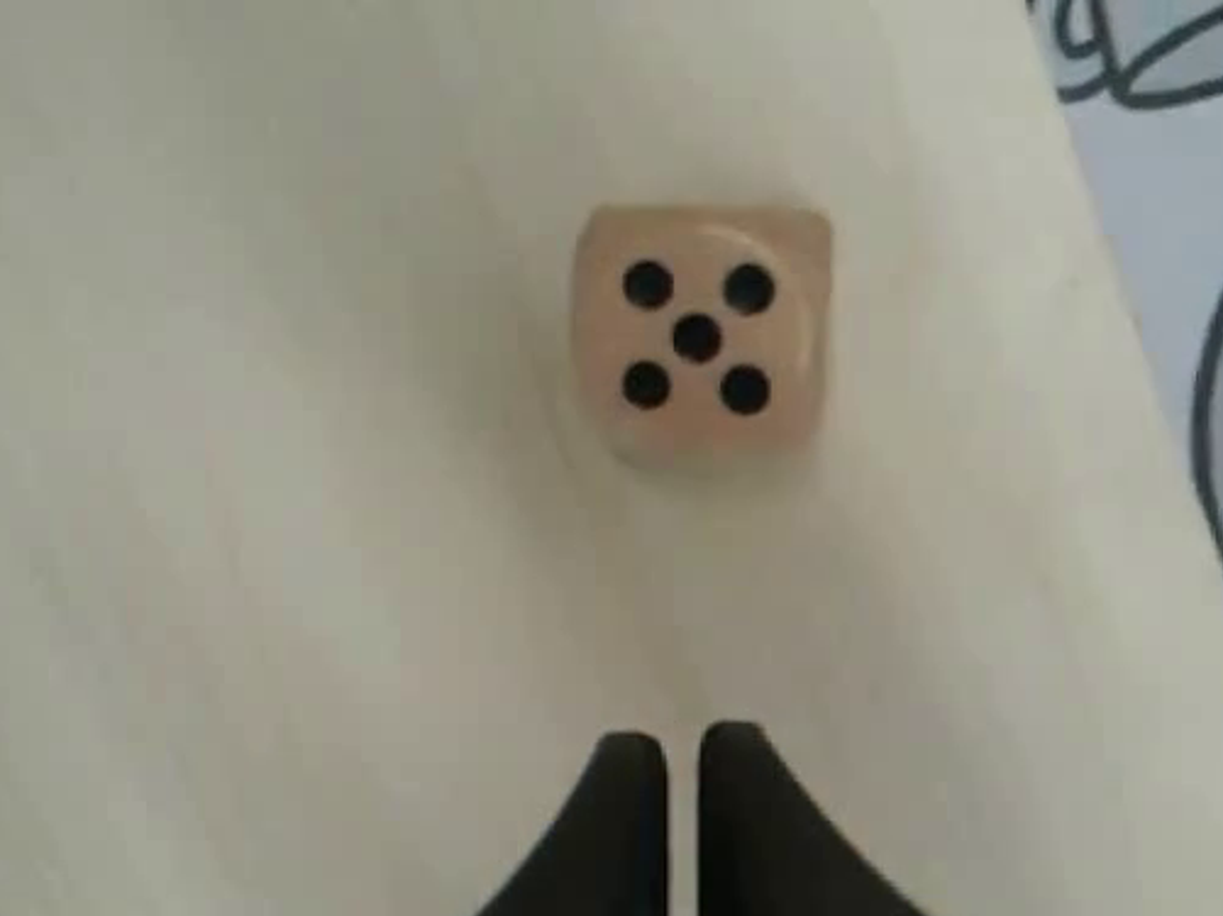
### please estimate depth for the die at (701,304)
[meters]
0.136 m

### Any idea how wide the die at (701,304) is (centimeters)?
2.9 cm

